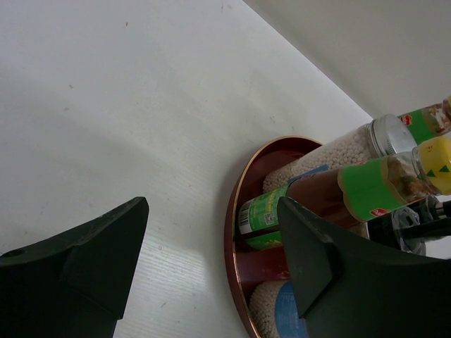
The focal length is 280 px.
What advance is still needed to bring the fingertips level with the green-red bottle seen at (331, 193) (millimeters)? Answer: 28
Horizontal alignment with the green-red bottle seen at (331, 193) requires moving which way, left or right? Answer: right
